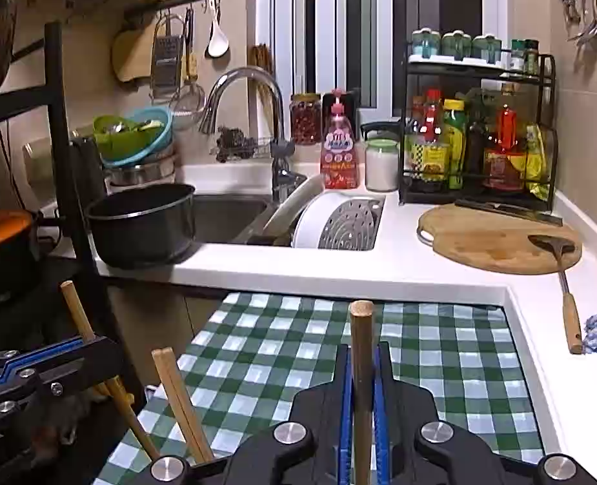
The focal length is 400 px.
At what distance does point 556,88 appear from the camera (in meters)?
0.811

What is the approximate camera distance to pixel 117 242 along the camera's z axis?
2.179 feet

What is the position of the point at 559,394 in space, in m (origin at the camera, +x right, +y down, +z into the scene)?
(0.280, 0.167, 0.340)

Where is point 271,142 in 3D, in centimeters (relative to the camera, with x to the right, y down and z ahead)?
(-7.6, -26.3, 103.1)

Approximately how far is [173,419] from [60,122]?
575mm

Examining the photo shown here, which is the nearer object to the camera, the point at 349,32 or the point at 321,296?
the point at 321,296

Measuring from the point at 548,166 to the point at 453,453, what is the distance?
39.17 inches

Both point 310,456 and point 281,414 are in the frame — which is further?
point 281,414

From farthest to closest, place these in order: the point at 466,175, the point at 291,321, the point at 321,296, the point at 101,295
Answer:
the point at 466,175 → the point at 101,295 → the point at 321,296 → the point at 291,321

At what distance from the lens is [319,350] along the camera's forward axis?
0.549 meters

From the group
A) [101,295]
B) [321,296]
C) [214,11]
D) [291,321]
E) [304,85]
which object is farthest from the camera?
[304,85]

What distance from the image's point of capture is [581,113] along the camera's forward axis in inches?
26.79

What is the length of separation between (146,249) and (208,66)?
73.0 centimetres

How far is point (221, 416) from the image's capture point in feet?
1.456

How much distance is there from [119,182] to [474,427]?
1121mm

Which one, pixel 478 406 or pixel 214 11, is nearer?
pixel 478 406

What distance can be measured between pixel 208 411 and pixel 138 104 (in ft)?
3.767

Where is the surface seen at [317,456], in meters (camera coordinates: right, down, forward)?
(0.003, 0.043, 0.071)

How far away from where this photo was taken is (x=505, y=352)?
1.619 feet

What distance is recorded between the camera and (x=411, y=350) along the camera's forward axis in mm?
527

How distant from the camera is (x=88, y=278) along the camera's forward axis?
770 mm

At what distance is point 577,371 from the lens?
36.6cm

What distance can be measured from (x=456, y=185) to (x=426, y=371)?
0.634 metres
